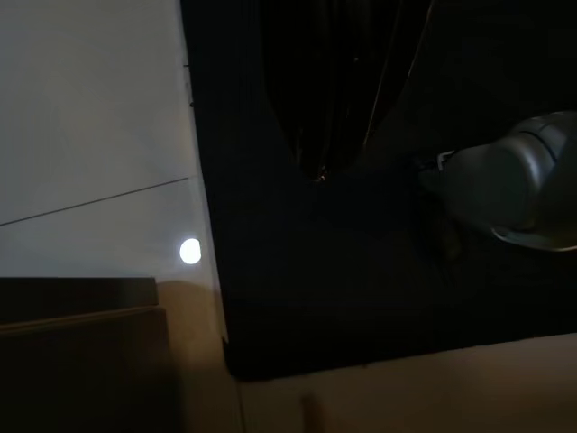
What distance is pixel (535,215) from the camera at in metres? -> 0.249 meters
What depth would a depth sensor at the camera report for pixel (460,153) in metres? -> 0.389 meters
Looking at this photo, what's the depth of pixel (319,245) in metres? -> 0.602 meters
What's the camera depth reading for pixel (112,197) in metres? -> 0.658 meters
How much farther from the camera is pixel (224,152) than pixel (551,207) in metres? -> 0.402 meters
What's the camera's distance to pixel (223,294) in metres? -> 0.604 meters
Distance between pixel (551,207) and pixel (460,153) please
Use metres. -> 0.162 meters
